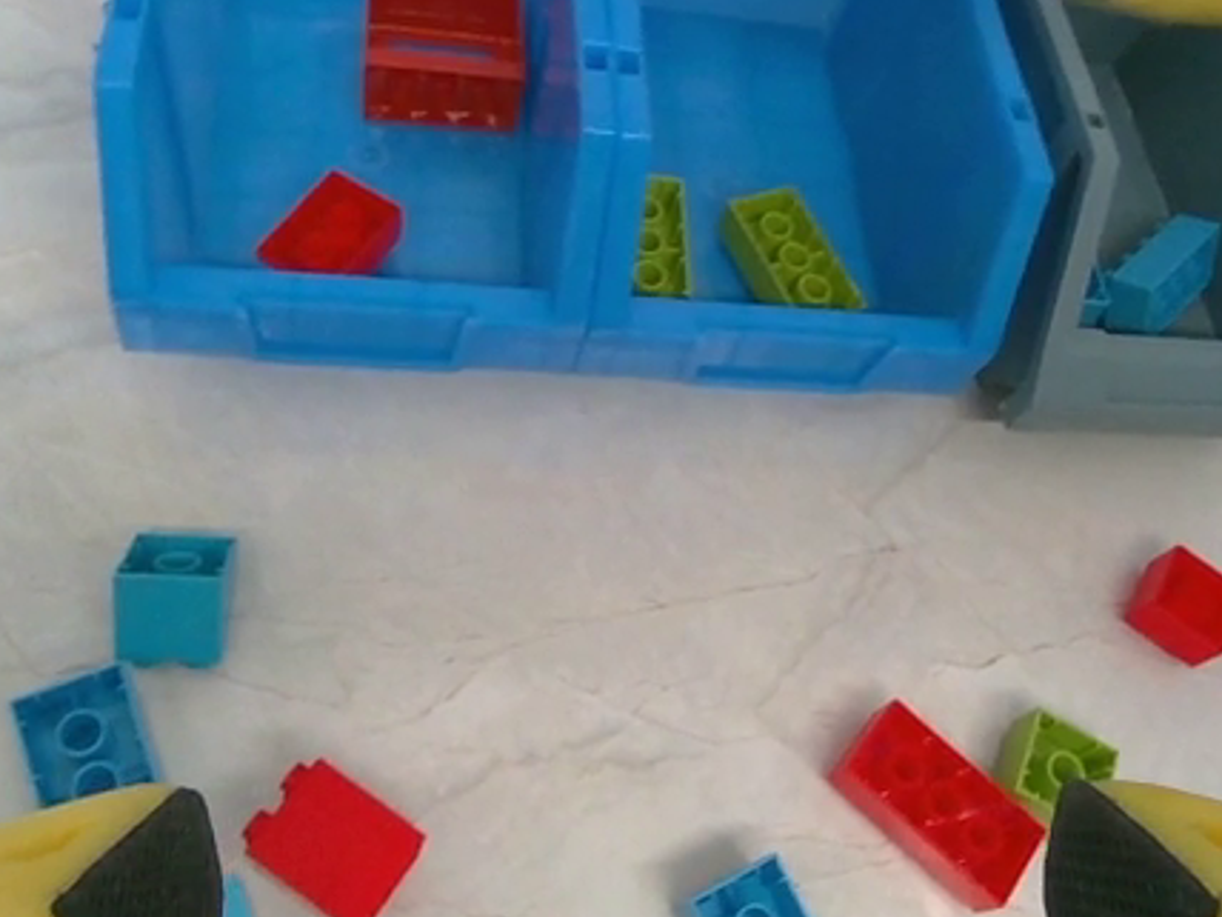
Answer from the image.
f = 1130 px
Input: If the ratio of the length of the blue bin @ <806, 38> to the length of the red frame lego @ <940, 809> were reported as less than 1, would that be an error?
Output: yes
Input: Would it be a mistake to say the red frame lego @ <940, 809> is smaller than the blue bin @ <806, 38>?
Output: no
